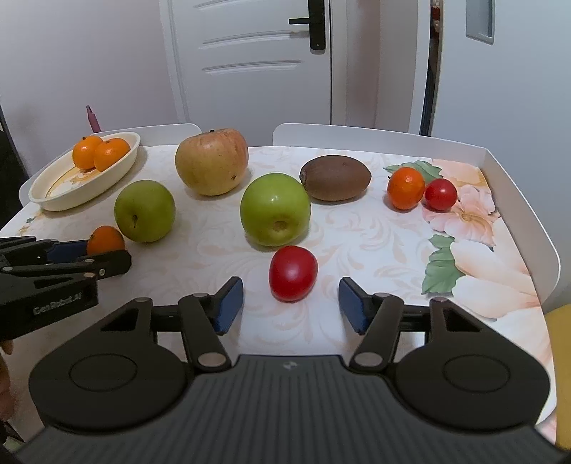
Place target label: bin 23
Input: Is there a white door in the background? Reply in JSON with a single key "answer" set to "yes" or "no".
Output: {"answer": "yes"}
Input: Compared to 17 millimeters, is the red tomato @ column 292, row 273 wider? Write 1 for yes and 0 for no.
Output: 1
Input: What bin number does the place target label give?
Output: Bin 23
Input: In this picture, how far from the camera is the big yellow-red apple @ column 212, row 162? Tell me briefly.
Output: The depth is 230 millimeters.
Input: What distance separates the kiwi @ column 335, row 177 from the camera? Tell me briefly.
Output: Roughly 227 millimeters.
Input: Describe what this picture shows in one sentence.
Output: A black gripper reaches over a white table with several fruit-like items on it, including green, red, orange and brown ones, with a white bowl at the left and a door behind.
Input: Work out how far the red tomato @ column 292, row 273 is from the camera's viewpoint. Tell me briefly.
Output: That's 155 millimeters.
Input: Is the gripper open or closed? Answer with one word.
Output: Open
